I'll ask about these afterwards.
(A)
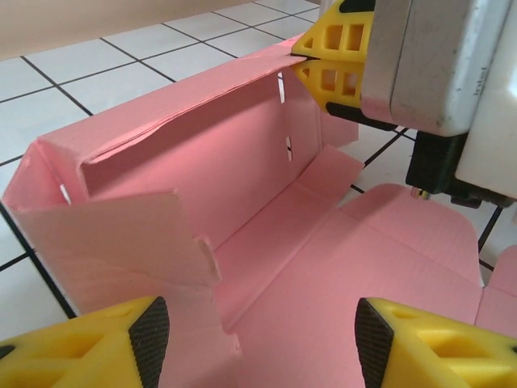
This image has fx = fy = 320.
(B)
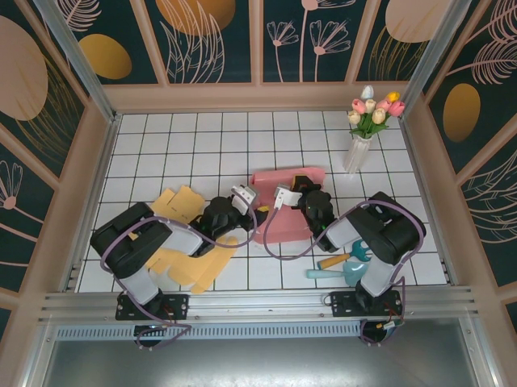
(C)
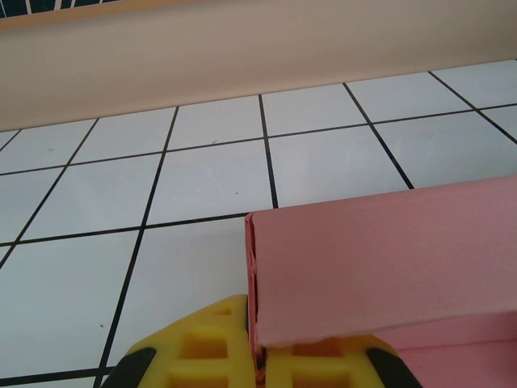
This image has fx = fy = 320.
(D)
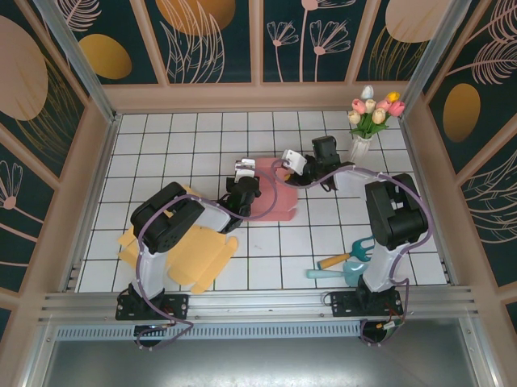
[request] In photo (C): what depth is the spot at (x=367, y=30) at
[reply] Around 37.4 centimeters.
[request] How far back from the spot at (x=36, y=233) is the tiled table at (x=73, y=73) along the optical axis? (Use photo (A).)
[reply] Close to 27.7 centimeters.
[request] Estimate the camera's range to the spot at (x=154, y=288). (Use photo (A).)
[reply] I'd estimate 9.9 centimeters.
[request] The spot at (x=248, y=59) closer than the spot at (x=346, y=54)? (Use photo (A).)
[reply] nope
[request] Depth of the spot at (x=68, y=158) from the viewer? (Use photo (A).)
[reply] Close to 9.6 centimeters.
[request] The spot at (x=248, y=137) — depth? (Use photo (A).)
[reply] Approximately 20.3 centimeters.
